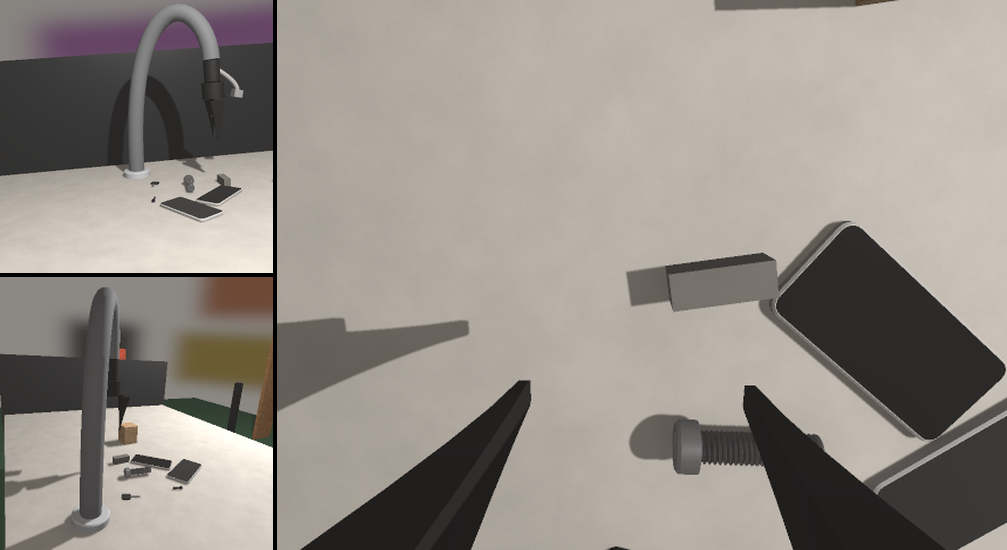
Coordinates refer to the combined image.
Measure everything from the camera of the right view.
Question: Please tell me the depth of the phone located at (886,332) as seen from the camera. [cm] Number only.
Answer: 25.8

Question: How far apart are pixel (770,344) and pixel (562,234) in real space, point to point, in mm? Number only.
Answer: 143

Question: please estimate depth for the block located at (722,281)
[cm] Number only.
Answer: 23.2

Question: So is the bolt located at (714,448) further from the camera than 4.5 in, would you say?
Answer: yes

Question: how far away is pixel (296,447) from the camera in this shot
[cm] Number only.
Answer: 27.4

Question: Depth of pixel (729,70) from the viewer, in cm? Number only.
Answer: 23.2

